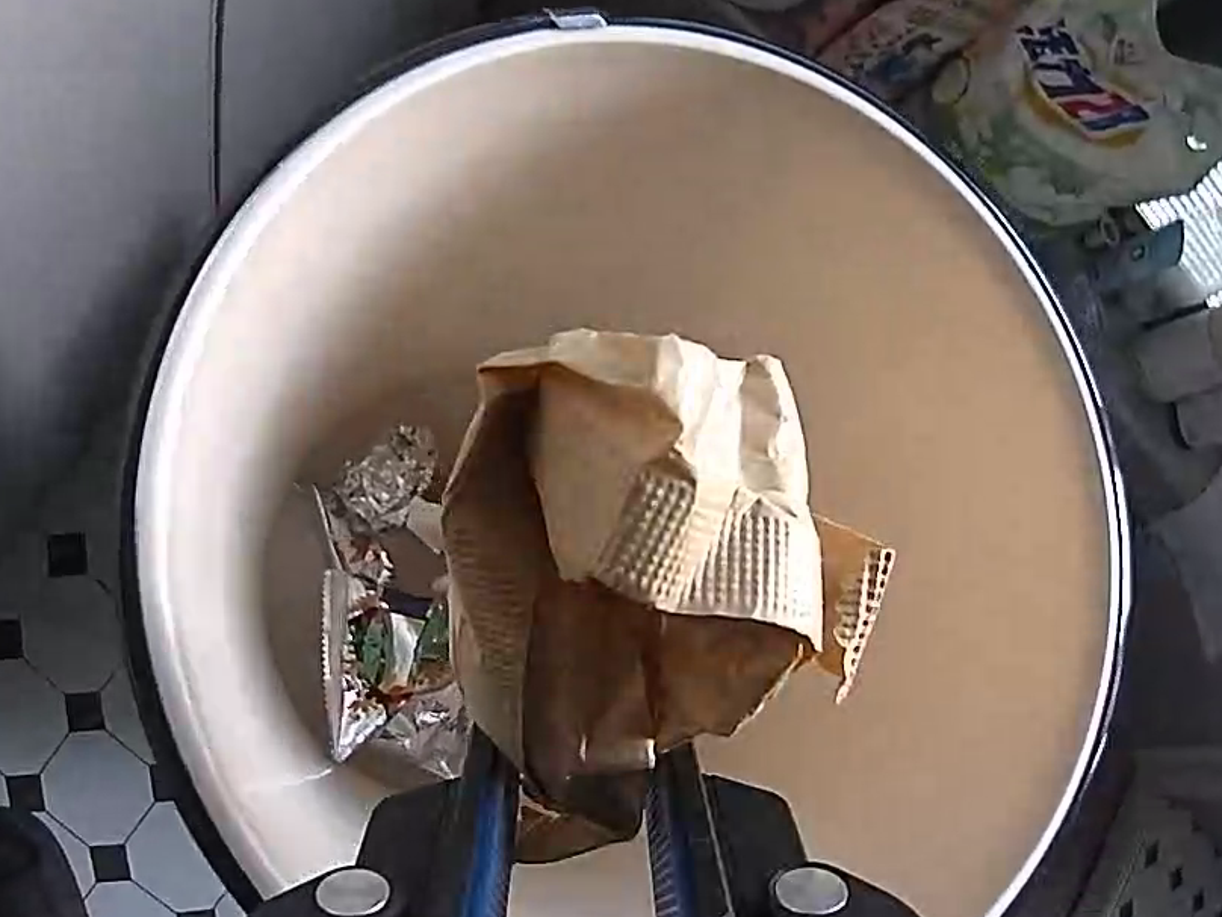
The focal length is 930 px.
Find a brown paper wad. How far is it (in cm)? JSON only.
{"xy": [645, 569], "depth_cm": 8.9}
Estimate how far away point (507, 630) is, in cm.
10.0
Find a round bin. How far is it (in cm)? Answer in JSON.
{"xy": [652, 180], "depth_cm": 25.2}
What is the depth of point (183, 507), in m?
0.160
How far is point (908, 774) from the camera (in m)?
0.253
